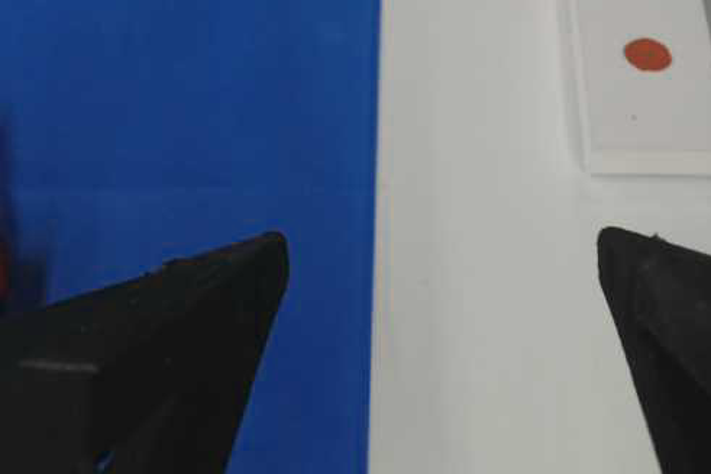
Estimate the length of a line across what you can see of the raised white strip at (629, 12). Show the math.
Real size: about 6.0 cm
Opposite edges: (564, 22), (706, 2)
Size in the image = sqrt((706 - 564)^2 + (22 - 2)^2) = 143 px
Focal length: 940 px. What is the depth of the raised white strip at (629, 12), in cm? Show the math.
Distance = focal length * real size / size in the image = 940 * 6.0 / 143 = 39.4 cm
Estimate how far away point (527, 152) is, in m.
0.370
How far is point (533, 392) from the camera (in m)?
0.316
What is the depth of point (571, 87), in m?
0.390
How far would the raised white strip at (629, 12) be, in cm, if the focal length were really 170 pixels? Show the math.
Distance = focal length * real size / size in the image = 170 * 6.0 / 143 = 7.1 cm
